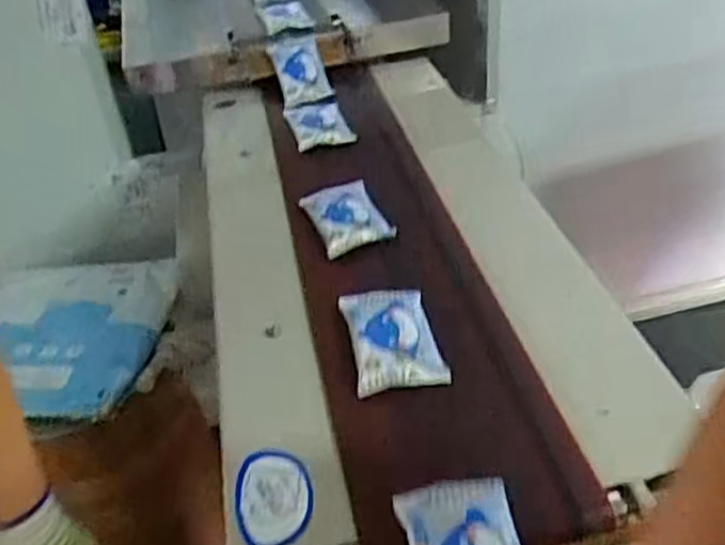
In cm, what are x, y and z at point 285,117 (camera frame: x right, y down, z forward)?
(-13.1, -26.4, 125.6)

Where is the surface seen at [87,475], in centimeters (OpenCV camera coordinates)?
(-46.2, 33.9, 120.5)

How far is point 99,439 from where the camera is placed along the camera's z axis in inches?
47.08

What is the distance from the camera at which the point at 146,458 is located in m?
1.259

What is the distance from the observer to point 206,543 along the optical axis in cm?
136.1

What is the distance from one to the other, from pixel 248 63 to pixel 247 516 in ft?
3.161

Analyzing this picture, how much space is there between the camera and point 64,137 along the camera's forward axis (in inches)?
56.14

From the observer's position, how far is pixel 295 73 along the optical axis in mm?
1345

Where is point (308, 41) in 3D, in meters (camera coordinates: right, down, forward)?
(-0.101, -0.425, 1.366)

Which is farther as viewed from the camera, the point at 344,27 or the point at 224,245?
the point at 344,27

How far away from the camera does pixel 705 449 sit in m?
0.367

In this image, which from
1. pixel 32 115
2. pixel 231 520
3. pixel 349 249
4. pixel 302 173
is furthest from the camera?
pixel 32 115

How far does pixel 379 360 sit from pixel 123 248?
1.035 m

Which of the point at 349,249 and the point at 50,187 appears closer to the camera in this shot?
the point at 349,249

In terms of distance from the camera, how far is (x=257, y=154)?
3.655 ft

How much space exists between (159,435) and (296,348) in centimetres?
49.6

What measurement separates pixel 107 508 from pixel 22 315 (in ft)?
1.288

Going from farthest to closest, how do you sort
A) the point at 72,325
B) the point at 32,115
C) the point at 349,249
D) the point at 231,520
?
the point at 32,115 > the point at 72,325 > the point at 349,249 > the point at 231,520

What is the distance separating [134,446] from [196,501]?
180 mm

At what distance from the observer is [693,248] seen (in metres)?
2.025

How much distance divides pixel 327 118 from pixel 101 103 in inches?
18.38

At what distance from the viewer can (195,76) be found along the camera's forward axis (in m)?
1.316
